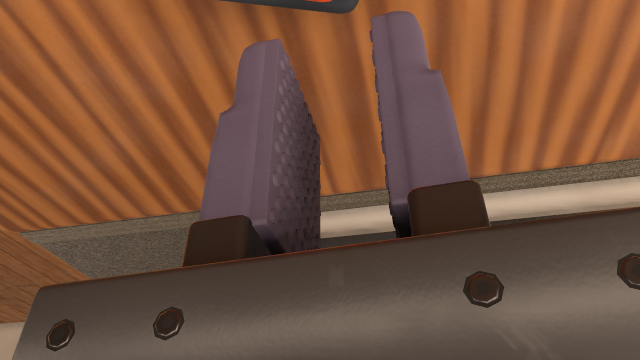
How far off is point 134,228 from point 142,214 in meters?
1.686

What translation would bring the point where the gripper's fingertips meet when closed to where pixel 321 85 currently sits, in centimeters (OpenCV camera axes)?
(-0.5, -3.5, 18.0)

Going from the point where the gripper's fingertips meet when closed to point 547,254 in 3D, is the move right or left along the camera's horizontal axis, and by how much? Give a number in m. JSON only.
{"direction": "right", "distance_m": 0.023}

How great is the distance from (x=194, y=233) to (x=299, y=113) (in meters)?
0.050

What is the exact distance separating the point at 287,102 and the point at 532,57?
226mm

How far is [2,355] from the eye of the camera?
3.016m

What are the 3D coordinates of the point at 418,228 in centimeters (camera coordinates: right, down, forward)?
(1.5, 0.7, 7.5)

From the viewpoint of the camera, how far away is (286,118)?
0.361ft

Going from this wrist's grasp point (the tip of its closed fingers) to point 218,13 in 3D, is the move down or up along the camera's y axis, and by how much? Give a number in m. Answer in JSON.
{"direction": "up", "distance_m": 0.066}

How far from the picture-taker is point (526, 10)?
26.1 centimetres

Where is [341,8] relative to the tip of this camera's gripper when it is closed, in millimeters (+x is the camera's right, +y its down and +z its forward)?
(4, -49, 82)

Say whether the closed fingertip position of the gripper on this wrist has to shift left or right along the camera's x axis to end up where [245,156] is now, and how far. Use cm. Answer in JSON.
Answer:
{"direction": "left", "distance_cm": 2.0}

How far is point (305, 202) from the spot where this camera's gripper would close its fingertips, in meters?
0.035

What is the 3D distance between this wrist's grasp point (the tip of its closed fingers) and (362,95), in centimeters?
19.0

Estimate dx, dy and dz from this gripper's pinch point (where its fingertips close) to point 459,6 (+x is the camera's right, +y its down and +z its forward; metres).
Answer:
(0.068, -0.067, 0.131)

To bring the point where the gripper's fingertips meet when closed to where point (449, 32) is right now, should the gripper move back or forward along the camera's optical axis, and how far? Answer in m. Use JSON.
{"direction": "forward", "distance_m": 0.145}

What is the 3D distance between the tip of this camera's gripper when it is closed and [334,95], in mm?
189

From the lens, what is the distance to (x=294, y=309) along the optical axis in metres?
0.066

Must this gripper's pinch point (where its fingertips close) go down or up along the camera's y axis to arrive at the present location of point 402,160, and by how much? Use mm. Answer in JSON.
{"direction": "down", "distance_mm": 21}

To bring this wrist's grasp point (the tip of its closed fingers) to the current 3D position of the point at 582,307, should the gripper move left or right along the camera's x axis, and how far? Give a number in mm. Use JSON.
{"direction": "right", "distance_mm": 25}
